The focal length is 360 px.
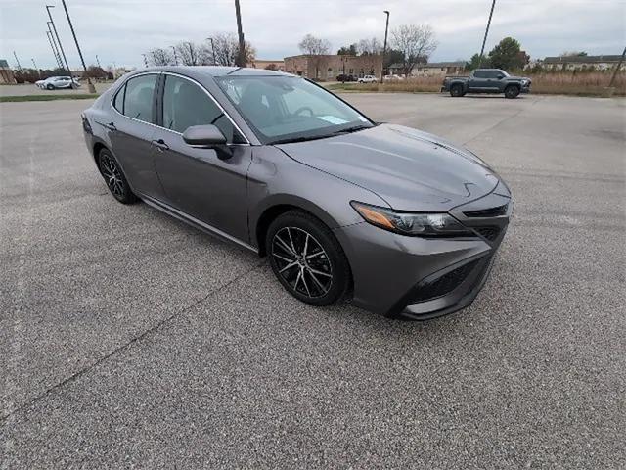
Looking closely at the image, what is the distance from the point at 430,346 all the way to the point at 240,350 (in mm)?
1200

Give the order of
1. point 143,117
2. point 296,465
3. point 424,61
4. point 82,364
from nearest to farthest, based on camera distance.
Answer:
point 296,465 < point 82,364 < point 143,117 < point 424,61

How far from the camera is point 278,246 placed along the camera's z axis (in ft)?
8.68

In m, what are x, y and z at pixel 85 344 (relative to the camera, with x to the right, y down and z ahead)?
(-1.44, 0.69, 2.28)

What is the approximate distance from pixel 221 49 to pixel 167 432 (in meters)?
66.9

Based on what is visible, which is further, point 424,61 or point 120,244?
point 424,61

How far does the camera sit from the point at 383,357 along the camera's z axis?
2.19 metres

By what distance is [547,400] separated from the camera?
75.7 inches

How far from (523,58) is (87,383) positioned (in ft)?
271

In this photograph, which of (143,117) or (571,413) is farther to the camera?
(143,117)

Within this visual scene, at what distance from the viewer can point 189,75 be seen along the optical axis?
3.09m

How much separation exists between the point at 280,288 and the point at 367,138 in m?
1.37

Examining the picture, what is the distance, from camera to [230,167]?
263 cm

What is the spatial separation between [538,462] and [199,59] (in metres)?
72.0

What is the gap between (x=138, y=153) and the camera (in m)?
3.51

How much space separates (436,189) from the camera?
216 centimetres

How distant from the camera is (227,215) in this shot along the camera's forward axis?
2.84 m

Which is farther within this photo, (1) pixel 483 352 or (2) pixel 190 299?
(2) pixel 190 299

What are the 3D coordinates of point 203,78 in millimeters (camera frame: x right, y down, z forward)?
(-897, -1283, 2967)

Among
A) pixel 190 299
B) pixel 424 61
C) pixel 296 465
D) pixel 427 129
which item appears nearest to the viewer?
pixel 296 465

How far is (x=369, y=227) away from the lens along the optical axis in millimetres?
2031

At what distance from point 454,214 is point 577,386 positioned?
1167 mm

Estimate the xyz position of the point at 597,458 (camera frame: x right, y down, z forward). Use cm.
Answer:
(129, 101, 164)
